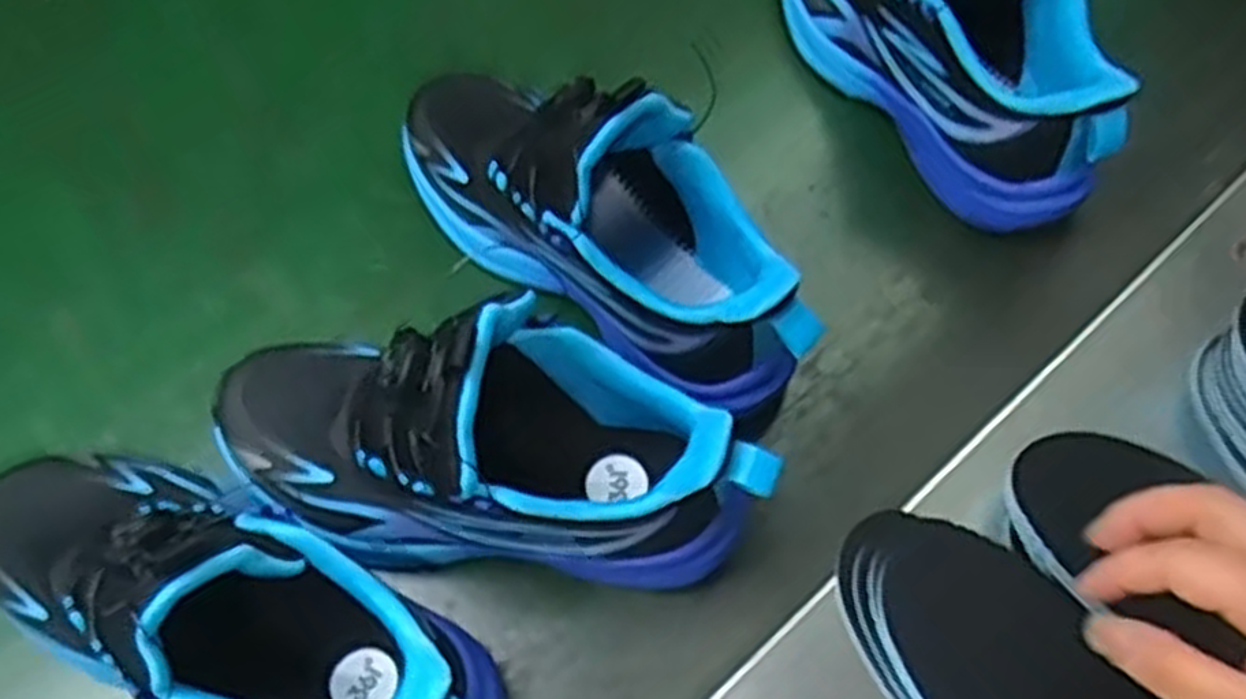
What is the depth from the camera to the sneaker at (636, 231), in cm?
50.1
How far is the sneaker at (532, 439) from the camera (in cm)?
43.6
